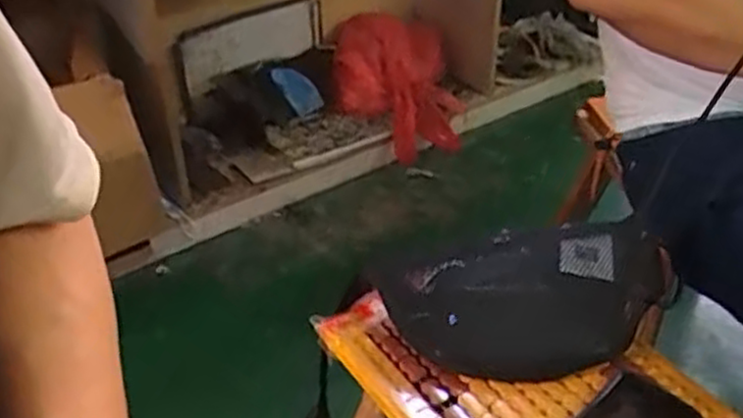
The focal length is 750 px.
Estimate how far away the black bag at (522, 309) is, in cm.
73.4
